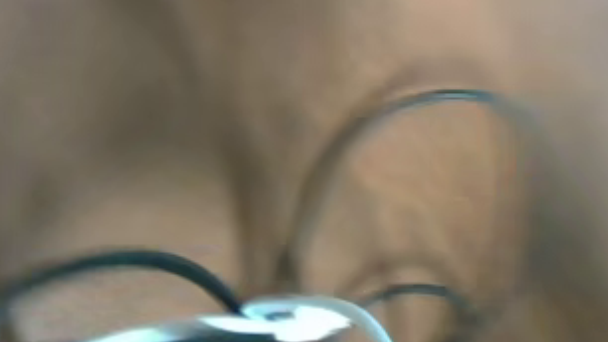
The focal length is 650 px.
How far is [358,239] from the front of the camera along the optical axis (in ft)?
1.005

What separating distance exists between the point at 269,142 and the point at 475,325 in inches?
6.49

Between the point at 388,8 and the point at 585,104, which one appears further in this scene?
the point at 585,104

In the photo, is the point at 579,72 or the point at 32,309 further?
the point at 579,72

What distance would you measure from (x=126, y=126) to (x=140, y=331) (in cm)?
7.6

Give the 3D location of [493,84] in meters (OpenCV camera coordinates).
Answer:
(0.106, -0.048, 0.352)

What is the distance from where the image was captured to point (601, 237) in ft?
1.368

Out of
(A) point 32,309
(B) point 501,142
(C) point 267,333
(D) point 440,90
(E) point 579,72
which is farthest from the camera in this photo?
(E) point 579,72

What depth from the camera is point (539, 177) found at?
377 millimetres

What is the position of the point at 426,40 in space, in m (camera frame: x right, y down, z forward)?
(0.062, -0.065, 0.324)

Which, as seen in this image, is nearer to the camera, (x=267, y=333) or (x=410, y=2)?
(x=267, y=333)

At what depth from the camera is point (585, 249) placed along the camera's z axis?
40.7 cm

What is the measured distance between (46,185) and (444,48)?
197 mm

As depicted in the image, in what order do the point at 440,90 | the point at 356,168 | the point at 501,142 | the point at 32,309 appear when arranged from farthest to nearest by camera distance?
the point at 501,142 > the point at 440,90 > the point at 356,168 > the point at 32,309

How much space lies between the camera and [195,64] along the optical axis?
10.32 inches

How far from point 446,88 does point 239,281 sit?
0.477 ft

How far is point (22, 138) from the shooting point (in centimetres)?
23.2

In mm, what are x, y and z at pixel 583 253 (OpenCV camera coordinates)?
(186, 55, 406)

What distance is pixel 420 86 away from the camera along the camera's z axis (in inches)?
12.71

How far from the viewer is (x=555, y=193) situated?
387 mm

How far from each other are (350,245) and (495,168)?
10.7 cm

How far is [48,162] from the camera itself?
0.236 m
